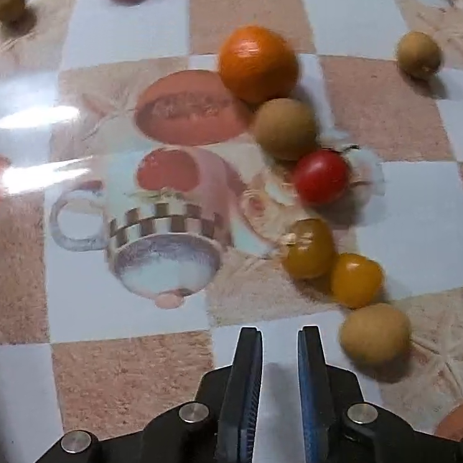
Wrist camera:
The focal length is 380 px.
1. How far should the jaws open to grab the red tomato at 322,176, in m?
Probably around 0.024 meters.
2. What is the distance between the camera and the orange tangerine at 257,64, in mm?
Depth: 140 millimeters.
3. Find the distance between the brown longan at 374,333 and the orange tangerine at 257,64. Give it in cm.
11.3 centimeters
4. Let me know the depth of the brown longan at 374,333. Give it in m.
Around 0.137 meters.
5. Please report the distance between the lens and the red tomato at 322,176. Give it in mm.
I'd say 146 millimeters.
